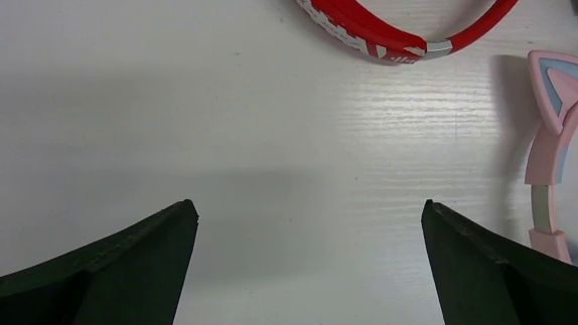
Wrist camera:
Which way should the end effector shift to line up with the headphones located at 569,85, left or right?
right

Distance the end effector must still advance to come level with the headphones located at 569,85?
about 10 cm

